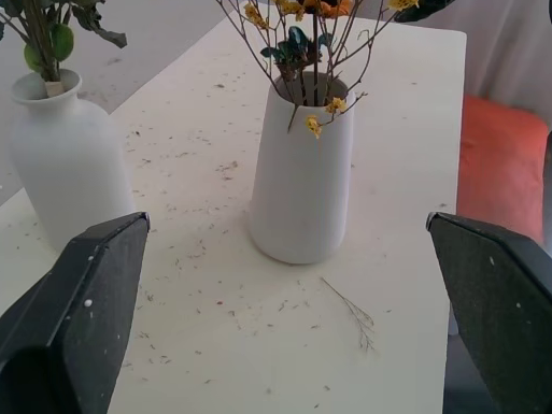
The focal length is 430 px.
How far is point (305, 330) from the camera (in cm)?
30.1
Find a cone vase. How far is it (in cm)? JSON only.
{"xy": [301, 183], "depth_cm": 29.1}
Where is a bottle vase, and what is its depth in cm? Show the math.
Pixel: (69, 168)
Edges: (18, 175), (116, 128)
Span in the image = √((116 - 18)² + (175 - 128)²) = 109 px
Real span ≈ 7.4 cm
Depth = focal length · real span / span in the image = 430 · 7.4 / 109 = 29.2 cm
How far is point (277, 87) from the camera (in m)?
0.282
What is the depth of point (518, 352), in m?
0.071
